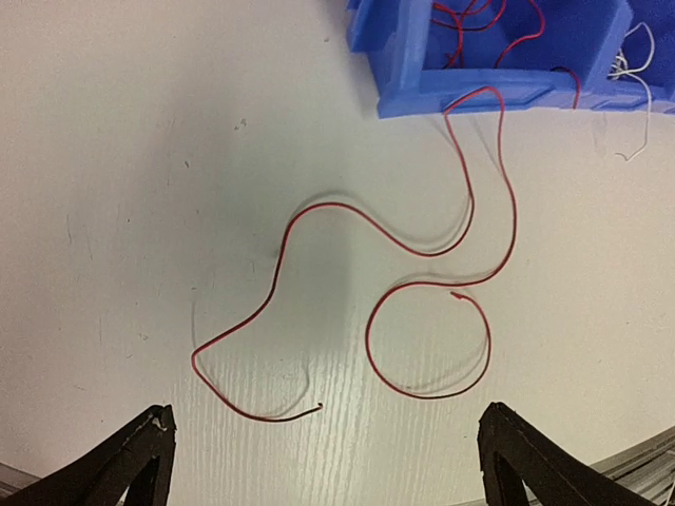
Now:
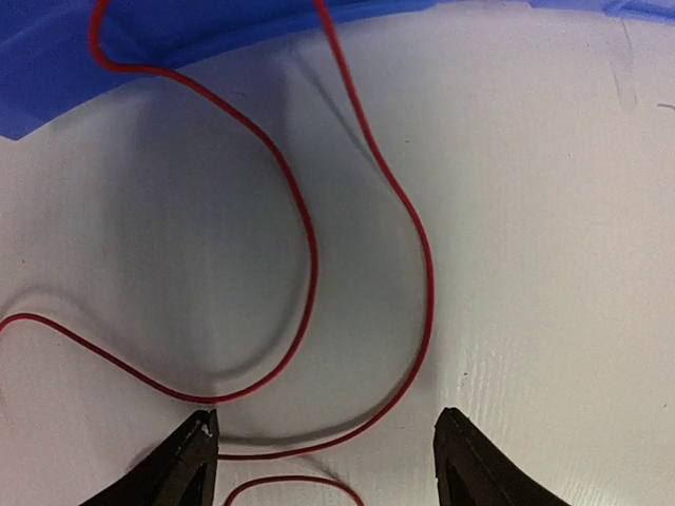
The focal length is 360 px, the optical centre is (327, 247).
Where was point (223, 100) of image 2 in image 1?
[443, 128]
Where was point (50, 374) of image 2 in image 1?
[345, 238]
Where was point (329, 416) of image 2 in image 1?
[476, 268]
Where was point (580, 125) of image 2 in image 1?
[573, 161]
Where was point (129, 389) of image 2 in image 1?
[393, 246]
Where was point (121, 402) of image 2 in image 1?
[387, 253]
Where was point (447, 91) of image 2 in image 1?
[521, 140]
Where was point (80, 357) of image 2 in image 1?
[369, 229]
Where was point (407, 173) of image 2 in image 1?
[506, 171]
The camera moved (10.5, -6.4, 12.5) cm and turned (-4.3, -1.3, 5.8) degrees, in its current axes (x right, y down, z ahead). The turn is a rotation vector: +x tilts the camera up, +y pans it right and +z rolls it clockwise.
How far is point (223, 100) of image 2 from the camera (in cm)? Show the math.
Match in image 1: (443, 128)
Lens distortion: too large to triangulate
Depth by eye ~ 9.4 cm
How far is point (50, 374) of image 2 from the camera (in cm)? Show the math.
Match in image 1: (345, 238)
Lens distortion: too large to triangulate
Depth by eye ~ 8.8 cm
